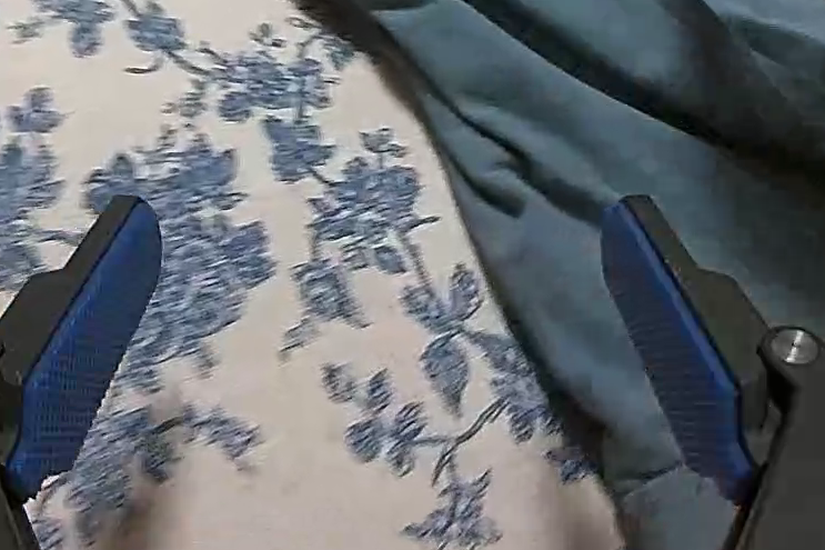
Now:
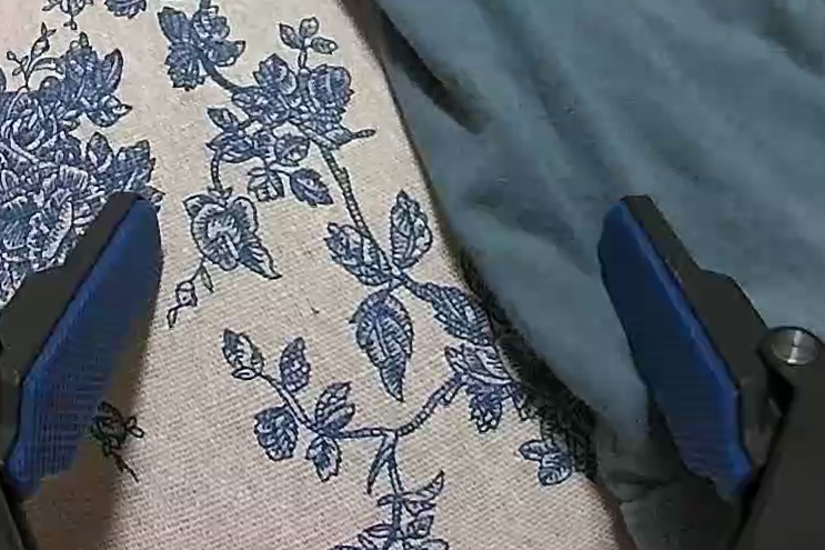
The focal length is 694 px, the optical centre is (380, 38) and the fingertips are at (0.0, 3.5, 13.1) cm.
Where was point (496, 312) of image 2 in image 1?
[532, 352]
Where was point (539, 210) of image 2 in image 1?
[567, 269]
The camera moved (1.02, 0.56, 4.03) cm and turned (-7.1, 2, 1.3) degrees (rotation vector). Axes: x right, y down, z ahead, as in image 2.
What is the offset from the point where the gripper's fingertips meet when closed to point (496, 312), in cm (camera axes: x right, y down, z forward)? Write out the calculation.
In image 1: (532, 352)
Lens distortion: too large to triangulate
Estimated depth ≈ 11.1 cm
Right of the camera ≈ 2.0 cm
Down from the camera ≈ 4.7 cm
Offset = (right, down, depth) - fingertips = (2.0, 4.7, 11.1) - (0.0, 3.5, 13.1) = (2.0, 1.2, -2.0) cm
Between the fingers? maybe
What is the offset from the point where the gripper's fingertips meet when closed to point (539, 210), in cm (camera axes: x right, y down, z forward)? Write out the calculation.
In image 1: (567, 269)
Lens distortion: too large to triangulate
Estimated depth ≈ 11.7 cm
Right of the camera ≈ 2.8 cm
Down from the camera ≈ 3.0 cm
Offset = (right, down, depth) - fingertips = (2.8, 3.0, 11.7) - (0.0, 3.5, 13.1) = (2.8, -0.5, -1.4) cm
Between the fingers? maybe
